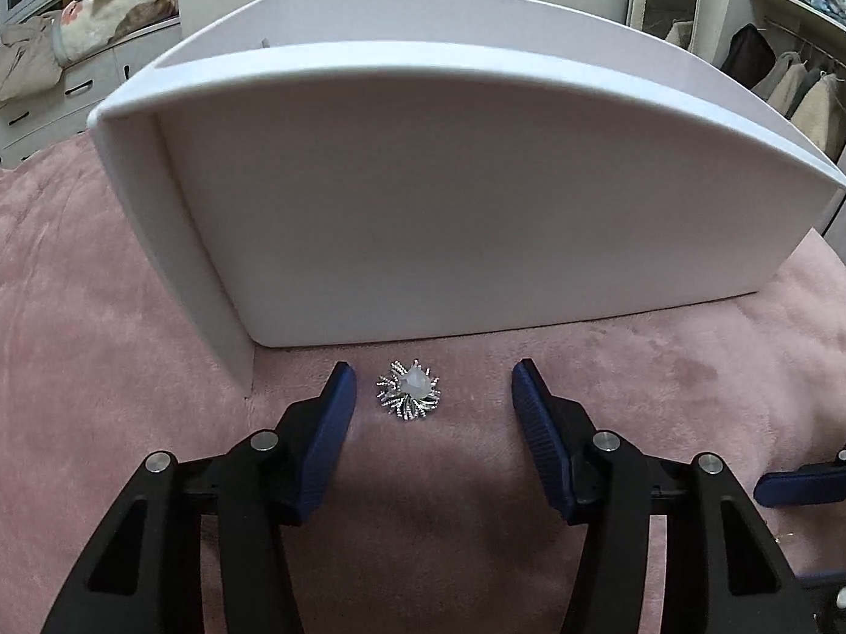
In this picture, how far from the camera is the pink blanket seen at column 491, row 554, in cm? ~8.1 centimetres.
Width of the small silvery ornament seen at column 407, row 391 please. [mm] ~18 millimetres.
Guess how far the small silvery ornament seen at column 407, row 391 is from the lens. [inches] ~4.4 inches.
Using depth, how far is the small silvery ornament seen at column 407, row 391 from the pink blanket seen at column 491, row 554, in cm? ~5.6 centimetres.
